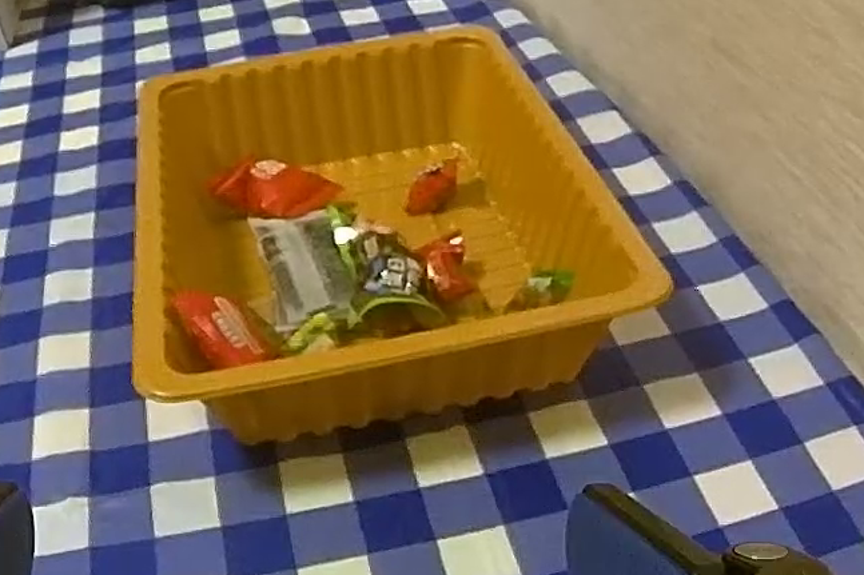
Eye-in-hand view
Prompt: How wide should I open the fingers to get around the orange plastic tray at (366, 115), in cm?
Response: My estimate is 21.6 centimeters.

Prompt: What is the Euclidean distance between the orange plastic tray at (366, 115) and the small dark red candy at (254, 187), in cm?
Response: I get 9.1 centimeters.

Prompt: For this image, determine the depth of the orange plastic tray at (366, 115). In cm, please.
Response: Its depth is about 59.6 centimeters.

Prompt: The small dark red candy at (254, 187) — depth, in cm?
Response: Approximately 55.2 centimeters.

